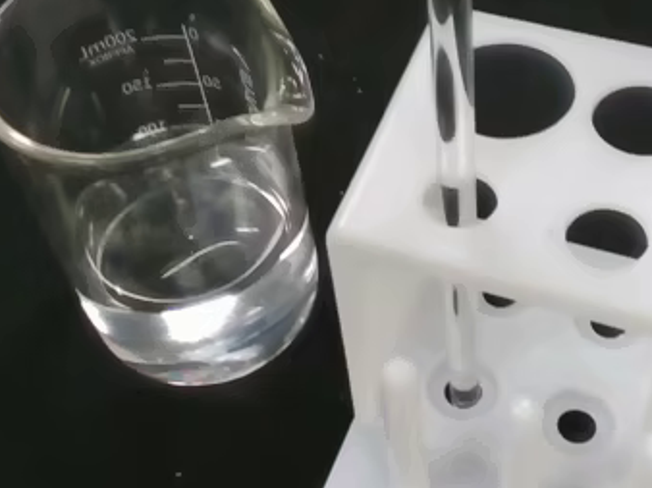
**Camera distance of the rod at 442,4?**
about 204 mm

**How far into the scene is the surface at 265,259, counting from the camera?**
about 299 mm

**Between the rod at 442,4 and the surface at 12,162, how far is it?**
about 108 mm

